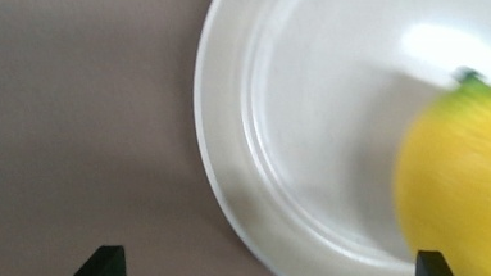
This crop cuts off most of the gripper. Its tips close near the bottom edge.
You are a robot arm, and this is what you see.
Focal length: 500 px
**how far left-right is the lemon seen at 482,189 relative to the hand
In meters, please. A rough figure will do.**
right 0.08m

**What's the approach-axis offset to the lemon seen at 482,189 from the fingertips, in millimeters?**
16mm

